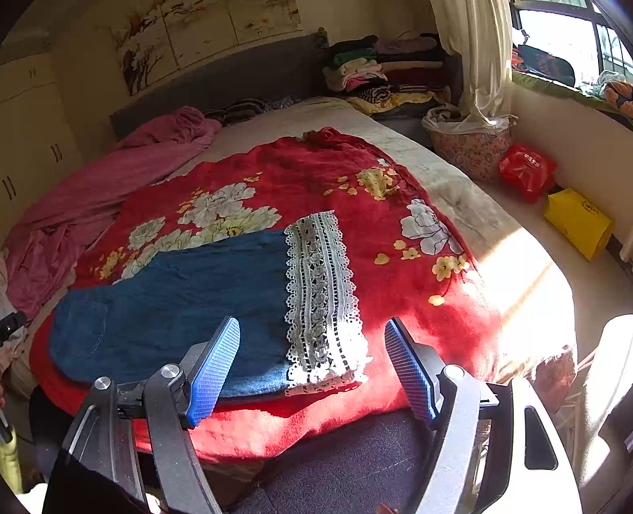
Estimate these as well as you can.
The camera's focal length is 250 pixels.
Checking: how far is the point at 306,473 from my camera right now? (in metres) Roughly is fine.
0.14
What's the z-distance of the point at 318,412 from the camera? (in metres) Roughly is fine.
0.17
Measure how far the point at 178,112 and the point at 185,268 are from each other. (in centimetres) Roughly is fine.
138
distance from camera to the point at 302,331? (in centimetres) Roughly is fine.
21
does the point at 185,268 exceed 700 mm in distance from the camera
no
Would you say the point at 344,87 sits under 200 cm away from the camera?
yes
